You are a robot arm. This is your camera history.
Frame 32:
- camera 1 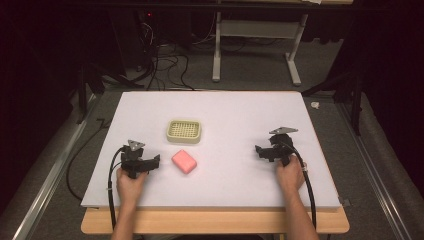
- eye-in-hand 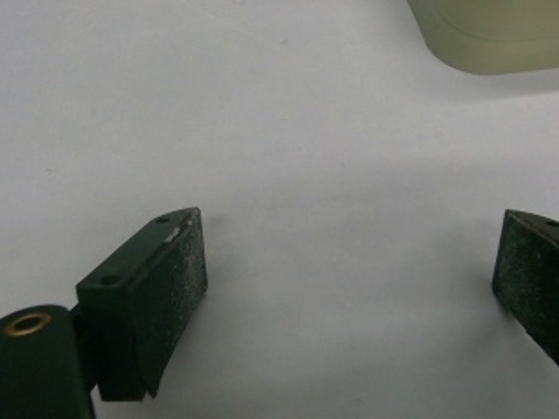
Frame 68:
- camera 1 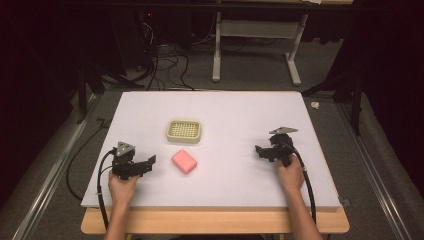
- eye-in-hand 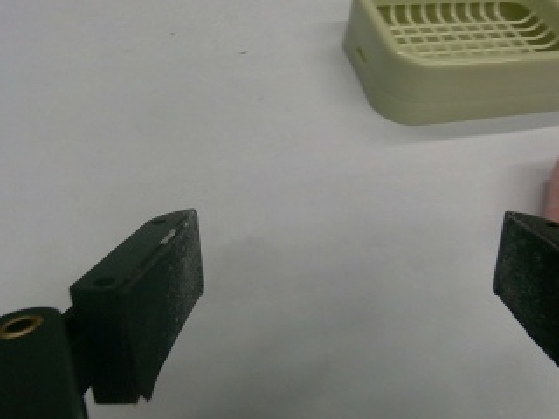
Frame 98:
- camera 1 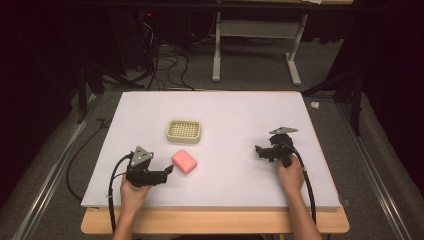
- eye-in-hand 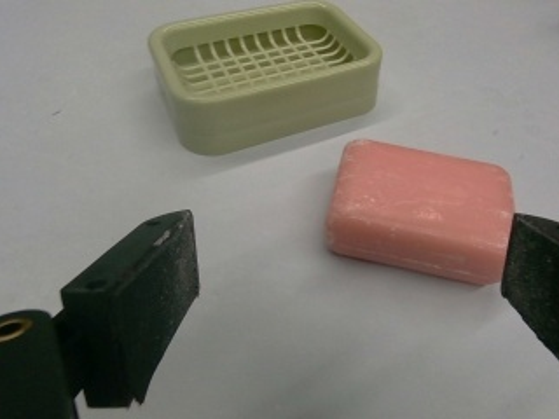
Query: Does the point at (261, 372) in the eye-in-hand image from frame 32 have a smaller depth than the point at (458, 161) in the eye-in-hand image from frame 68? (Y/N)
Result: Y.
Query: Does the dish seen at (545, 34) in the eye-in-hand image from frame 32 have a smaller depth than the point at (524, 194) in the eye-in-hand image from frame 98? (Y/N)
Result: Y.
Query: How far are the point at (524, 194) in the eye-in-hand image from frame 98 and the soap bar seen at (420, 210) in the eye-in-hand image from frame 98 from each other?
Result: 8.5cm.
